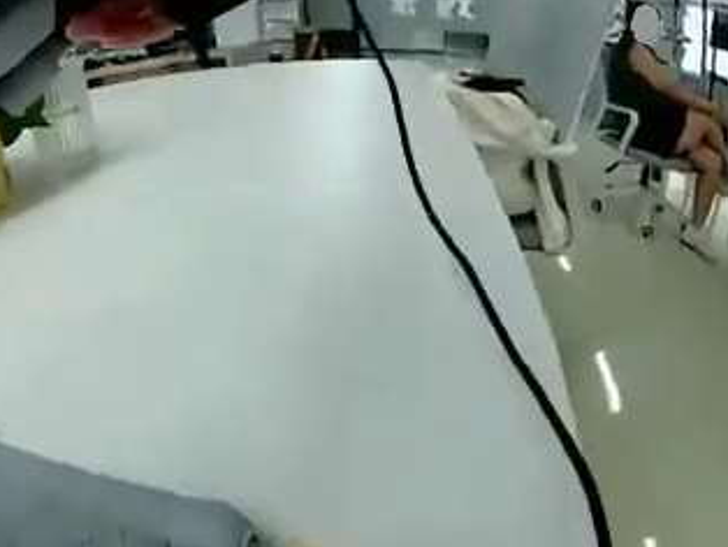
1. What is the distance between the camera and the white bench at (x=239, y=304)?
23 cm
2. What is the distance between the camera and pixel (x=45, y=383)?
17 cm
3. What is the distance between the camera and pixel (x=96, y=476)?
13 cm
4. What is the distance between the camera and pixel (x=226, y=191)?
36 cm
5. What is the distance between the camera and pixel (x=154, y=413)?
16 cm
6. What is the distance between the camera and pixel (x=650, y=223)?
233 cm
